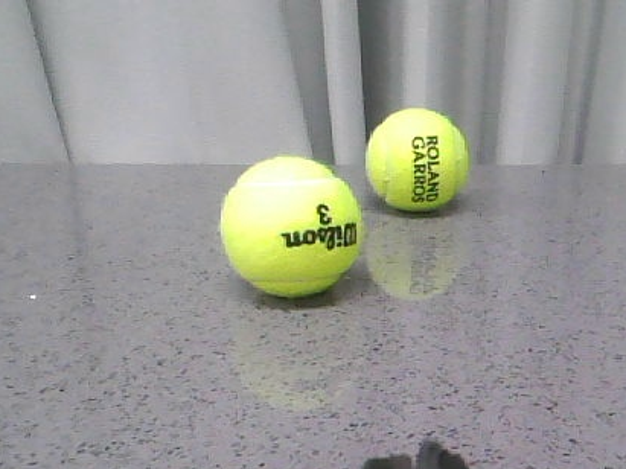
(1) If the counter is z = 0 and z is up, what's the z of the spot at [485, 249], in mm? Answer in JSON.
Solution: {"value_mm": 0}
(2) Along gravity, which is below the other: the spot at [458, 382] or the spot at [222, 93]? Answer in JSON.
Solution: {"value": "spot at [458, 382]"}
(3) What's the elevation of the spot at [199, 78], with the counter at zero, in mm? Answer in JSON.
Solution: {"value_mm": 68}
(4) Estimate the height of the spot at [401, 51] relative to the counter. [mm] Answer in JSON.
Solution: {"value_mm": 87}
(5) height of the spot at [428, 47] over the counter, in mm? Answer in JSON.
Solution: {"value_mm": 92}
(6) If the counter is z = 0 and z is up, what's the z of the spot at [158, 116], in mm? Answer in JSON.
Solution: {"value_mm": 38}
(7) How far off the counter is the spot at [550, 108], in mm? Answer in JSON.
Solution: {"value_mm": 43}
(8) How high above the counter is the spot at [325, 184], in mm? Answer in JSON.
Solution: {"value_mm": 59}
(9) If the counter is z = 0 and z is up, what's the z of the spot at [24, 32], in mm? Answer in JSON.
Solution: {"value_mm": 100}
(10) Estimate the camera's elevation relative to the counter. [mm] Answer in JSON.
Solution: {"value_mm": 153}
